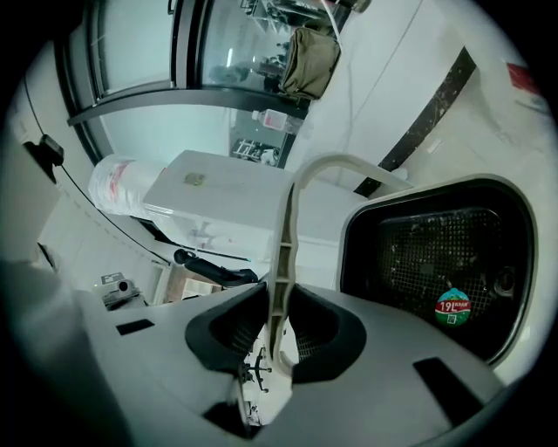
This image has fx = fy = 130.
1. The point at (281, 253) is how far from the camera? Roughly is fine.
That's 4 in.
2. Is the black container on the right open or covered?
It is open, and its inside can be seen.
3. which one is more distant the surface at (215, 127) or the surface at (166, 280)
The surface at (166, 280) is further away.
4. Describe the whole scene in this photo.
A wide fisheye view shows an indoor room with pale surfaces, turned on its side. A dark container with a light rim sits to the right, with a curved pale strip beside it, and the gripper's grey and black parts fill the bottom. Dark-framed glass panels and an olive-brown bag are near the top.
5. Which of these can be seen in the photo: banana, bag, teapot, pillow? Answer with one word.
Bag
